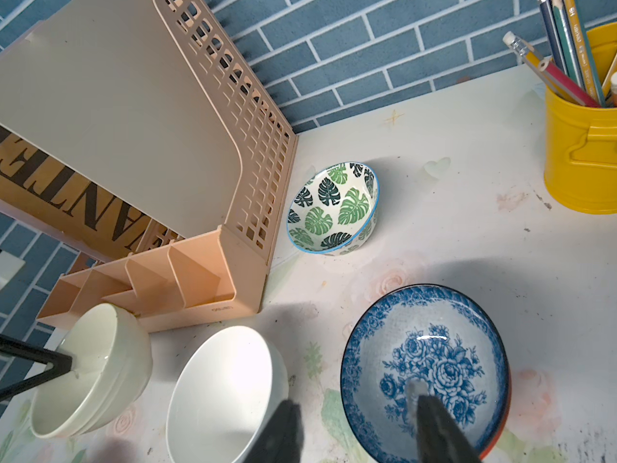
Which lies at a shorter distance from the camera: the blue floral bowl @ (426, 366) or the point at (83, 378)? Reply in plain English.
I'd say the blue floral bowl @ (426, 366).
How far is the point at (268, 210) from the blue floral bowl @ (426, 366)? Reply in plain English.
approx 12.4 in
Tell me the distance between the camera and the point at (268, 210). Reply in plain English.
About 19.8 in.
Find the distance between the point at (473, 285) and the point at (83, 378). Reply in plain English.
The distance is about 16.4 in.
